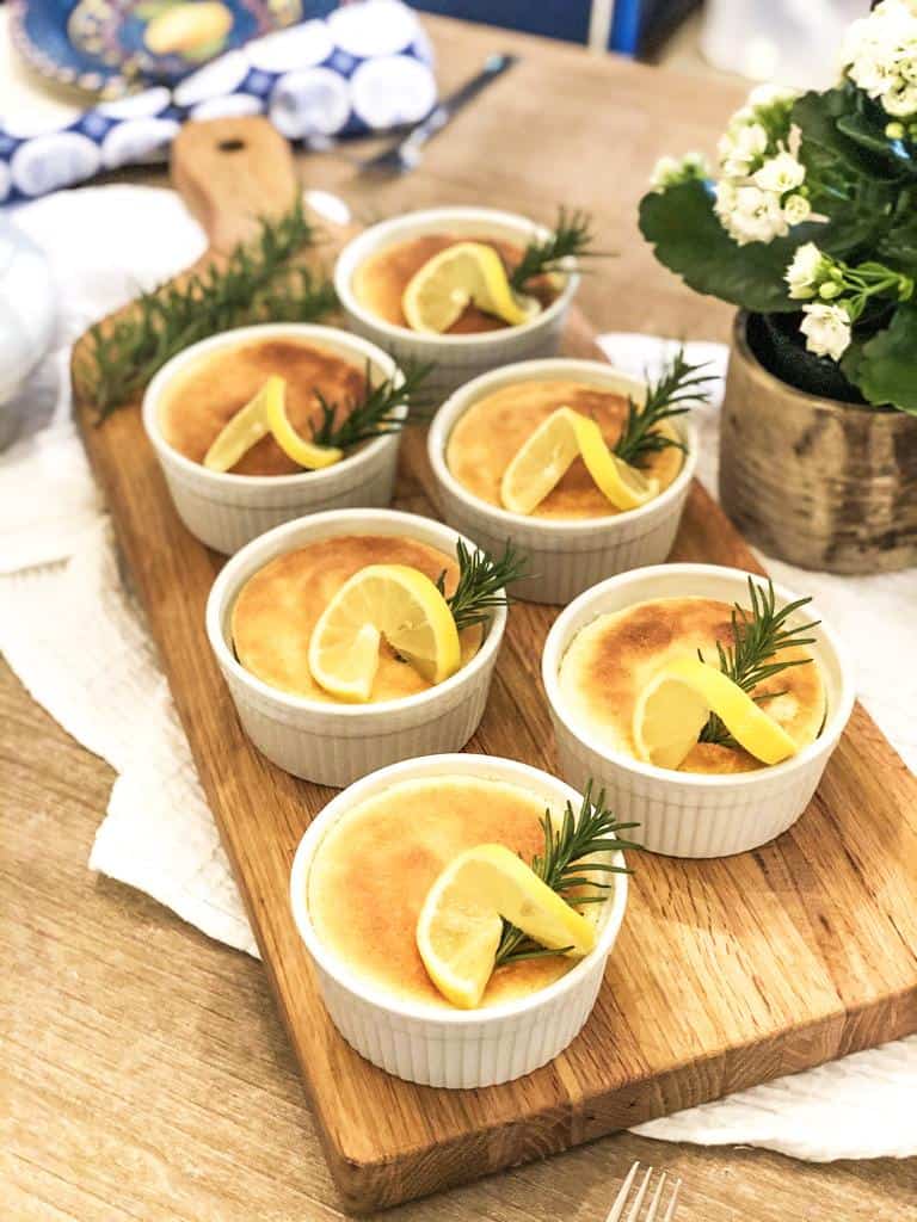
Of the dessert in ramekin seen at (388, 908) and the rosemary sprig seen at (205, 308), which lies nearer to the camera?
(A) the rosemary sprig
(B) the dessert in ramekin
(B) the dessert in ramekin

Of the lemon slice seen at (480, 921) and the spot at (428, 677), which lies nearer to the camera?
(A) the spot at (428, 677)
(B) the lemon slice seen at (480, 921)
(B) the lemon slice seen at (480, 921)

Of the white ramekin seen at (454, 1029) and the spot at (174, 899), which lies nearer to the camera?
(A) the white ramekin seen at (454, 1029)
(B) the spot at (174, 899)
(A) the white ramekin seen at (454, 1029)

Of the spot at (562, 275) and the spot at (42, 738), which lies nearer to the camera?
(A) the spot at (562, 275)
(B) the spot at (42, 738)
(B) the spot at (42, 738)

